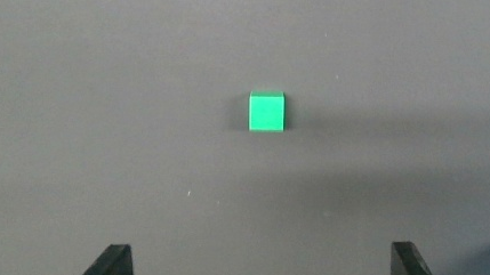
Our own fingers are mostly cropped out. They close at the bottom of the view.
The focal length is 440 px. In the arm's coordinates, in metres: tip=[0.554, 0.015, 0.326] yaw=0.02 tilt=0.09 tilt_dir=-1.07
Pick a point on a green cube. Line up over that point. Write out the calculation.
Green cube: pixel (266, 103)
Going straight down, the gripper lands at: (269, 117)
Gap right in the picture ~ -0.003 m
Gap up in the picture ~ 0.014 m
Picture right, in the arm's axes = (cos(yaw), sin(yaw)) = (cos(0.02), sin(0.02)) = (1.000, 0.020)
Picture up, in the arm's axes = (-sin(yaw), cos(yaw)) = (-0.020, 1.000)
Move = gap right * picture right + gap up * picture up = -0.003 * (1.000, 0.020) + 0.014 * (-0.020, 1.000) = (-0.003, 0.014) m
New position = tip + move = (0.554, 0.015) + (-0.003, 0.014) = (0.551, 0.029) m
Length of the move = sqrt((-0.003)**2 + 0.014**2) = 0.014 m
Lined up before moving (within 0.02 m)? 0.014 < 0.02, so yes
